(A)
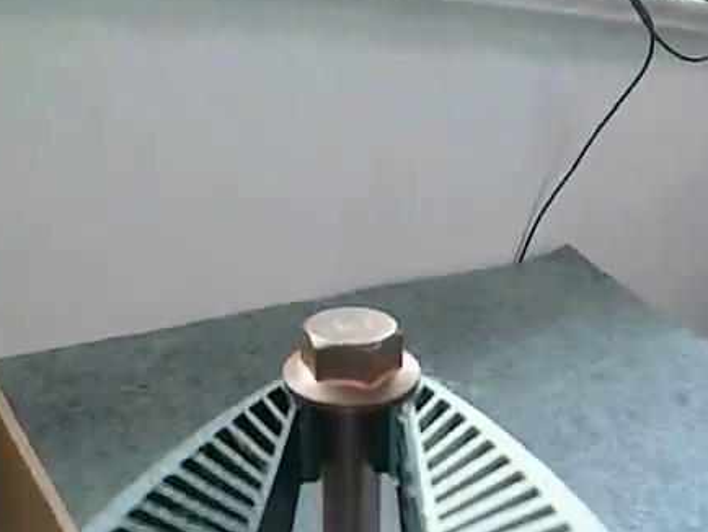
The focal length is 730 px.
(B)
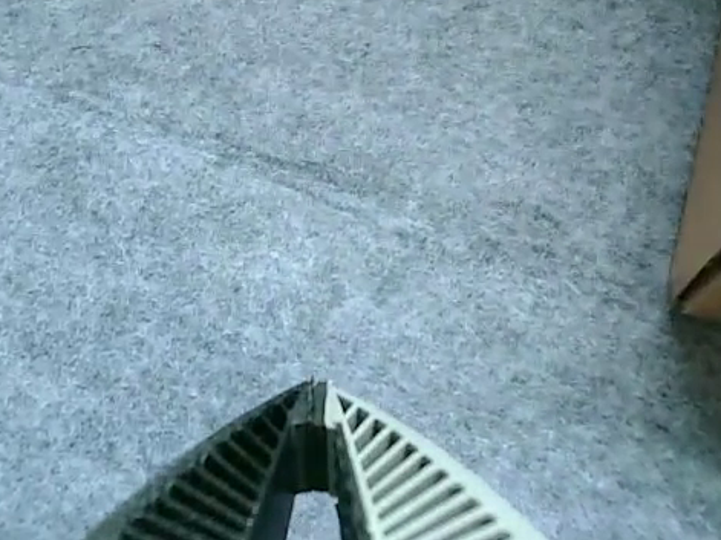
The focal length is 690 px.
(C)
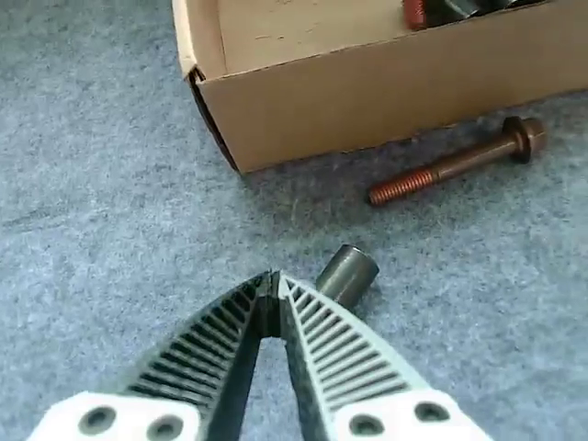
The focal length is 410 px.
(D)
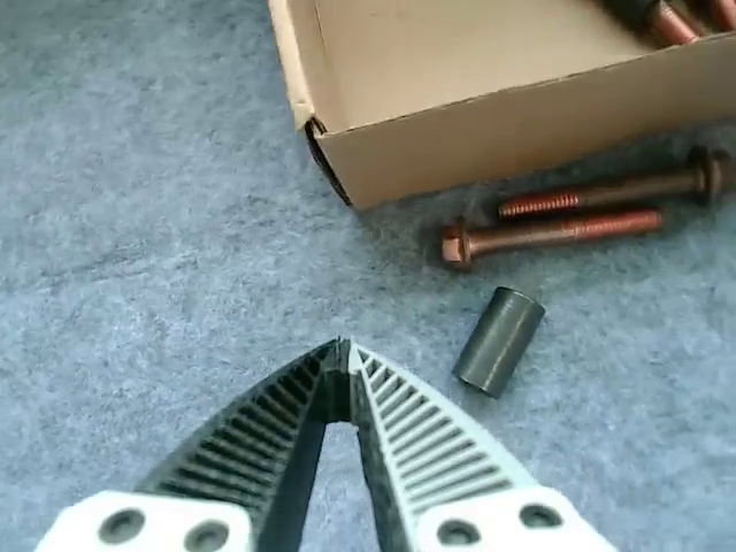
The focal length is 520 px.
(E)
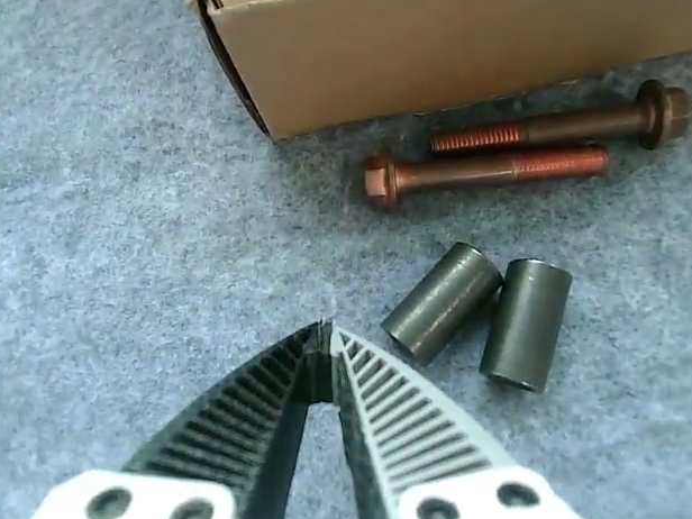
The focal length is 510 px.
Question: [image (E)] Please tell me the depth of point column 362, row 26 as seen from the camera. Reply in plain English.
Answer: Point column 362, row 26 lies at roughly 12.2 cm from the camera.

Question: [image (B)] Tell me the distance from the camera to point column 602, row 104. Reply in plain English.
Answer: From where the picture was taken, point column 602, row 104 is about 21.2 cm away.

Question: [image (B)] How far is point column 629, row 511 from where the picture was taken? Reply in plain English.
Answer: The distance from the camera to point column 629, row 511 is 16.0 cm.

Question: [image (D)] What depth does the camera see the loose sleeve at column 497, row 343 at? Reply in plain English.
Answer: The scene depth at the loose sleeve at column 497, row 343 is 16.5 cm.

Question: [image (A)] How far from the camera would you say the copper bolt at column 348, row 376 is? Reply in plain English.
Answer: The distance from the camera to the copper bolt at column 348, row 376 is 11.7 cm.

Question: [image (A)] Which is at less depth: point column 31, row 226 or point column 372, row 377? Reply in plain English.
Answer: Depth-wise, of point column 31, row 226 and point column 372, row 377, the nearer is point column 372, row 377.

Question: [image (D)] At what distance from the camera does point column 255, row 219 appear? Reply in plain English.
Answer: The estimated depth of point column 255, row 219 from the camera is 20.7 cm.

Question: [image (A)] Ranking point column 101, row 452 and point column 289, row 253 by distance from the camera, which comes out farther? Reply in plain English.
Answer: For point column 101, row 452 versus point column 289, row 253, the deeper object is point column 289, row 253.

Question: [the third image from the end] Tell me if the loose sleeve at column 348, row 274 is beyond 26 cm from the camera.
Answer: No.

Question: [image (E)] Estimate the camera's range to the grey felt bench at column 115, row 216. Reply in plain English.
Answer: The grey felt bench at column 115, row 216 sits 17.1 cm from the camera.

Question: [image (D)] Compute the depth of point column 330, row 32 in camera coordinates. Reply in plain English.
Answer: Point column 330, row 32 is at a depth of 21.8 cm.

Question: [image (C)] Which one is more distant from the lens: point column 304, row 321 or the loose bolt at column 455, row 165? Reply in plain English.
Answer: Looking at point column 304, row 321 and the loose bolt at column 455, row 165, the one further back is the loose bolt at column 455, row 165.

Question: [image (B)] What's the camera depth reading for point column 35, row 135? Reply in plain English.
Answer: The distance from the camera to point column 35, row 135 is 21.1 cm.

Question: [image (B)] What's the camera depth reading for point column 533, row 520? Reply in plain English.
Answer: Point column 533, row 520 has a depth from the camera of 15.9 cm.

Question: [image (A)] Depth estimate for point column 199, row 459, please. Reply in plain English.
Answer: The scene depth at point column 199, row 459 is 9.8 cm.

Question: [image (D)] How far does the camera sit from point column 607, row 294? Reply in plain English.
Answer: Point column 607, row 294 lies at roughly 17.5 cm from the camera.

